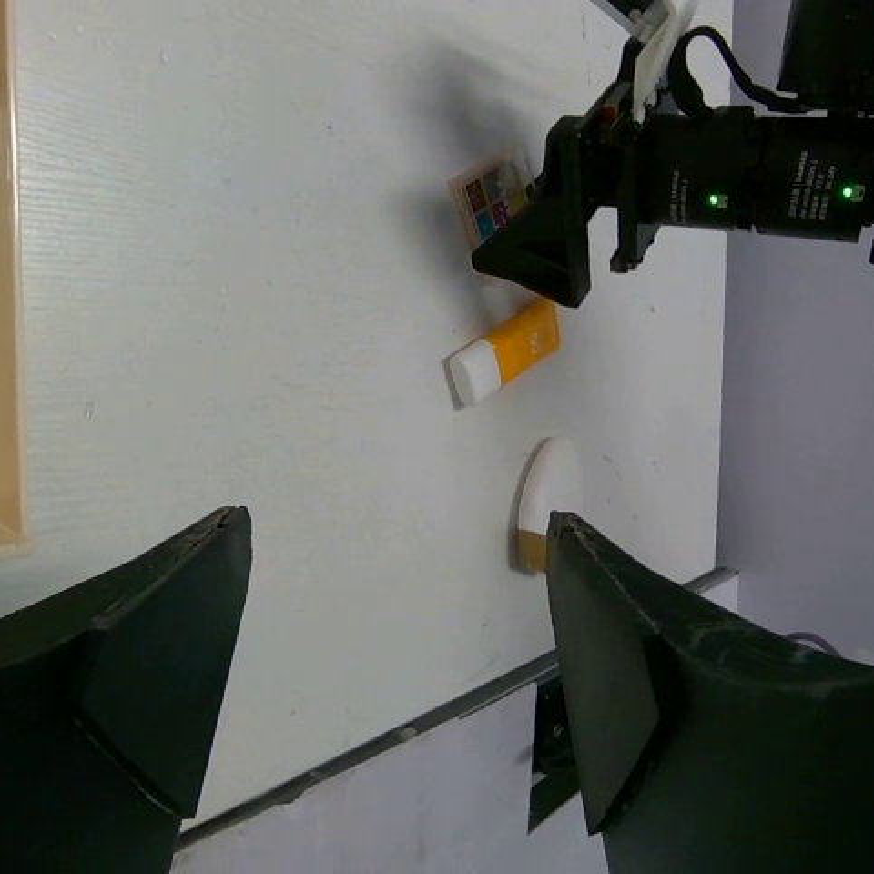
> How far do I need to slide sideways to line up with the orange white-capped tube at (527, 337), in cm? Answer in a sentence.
The off-center distance of the orange white-capped tube at (527, 337) from the gripper centerline is 7.3 cm right.
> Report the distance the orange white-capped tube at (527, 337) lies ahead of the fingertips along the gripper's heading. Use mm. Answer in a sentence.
The approach-axis offset between the TCP and the orange white-capped tube at (527, 337) is 272 mm.
